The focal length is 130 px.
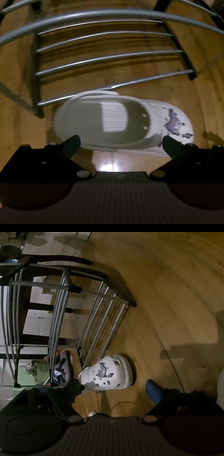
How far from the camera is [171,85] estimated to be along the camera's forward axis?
31.0cm

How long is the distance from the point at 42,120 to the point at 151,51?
1.026ft

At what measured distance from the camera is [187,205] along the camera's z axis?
3.7cm

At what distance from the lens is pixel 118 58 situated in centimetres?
30.1

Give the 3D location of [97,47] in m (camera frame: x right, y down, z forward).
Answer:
(-0.040, -0.167, 0.304)

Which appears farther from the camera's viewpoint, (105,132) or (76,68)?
(76,68)

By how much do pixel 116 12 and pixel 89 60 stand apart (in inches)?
7.26

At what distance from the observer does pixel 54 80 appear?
264mm

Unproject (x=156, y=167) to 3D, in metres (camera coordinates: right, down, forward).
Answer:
(0.093, 0.120, 0.249)

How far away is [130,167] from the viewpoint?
0.243 m

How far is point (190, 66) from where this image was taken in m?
0.323

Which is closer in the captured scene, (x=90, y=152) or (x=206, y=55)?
(x=90, y=152)

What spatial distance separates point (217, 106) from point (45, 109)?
0.496 metres

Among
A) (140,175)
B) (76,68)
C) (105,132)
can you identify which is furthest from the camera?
(76,68)

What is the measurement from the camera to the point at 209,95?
1.083ft

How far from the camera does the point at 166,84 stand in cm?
30.8

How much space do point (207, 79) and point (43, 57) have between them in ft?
1.684

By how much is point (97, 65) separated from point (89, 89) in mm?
67

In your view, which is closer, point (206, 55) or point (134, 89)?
point (134, 89)

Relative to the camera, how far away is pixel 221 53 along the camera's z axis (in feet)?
1.435

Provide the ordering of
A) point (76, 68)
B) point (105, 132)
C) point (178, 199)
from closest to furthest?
point (178, 199) < point (105, 132) < point (76, 68)

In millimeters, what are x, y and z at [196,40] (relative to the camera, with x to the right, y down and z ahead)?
(359, -311, 405)

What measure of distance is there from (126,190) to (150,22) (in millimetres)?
501
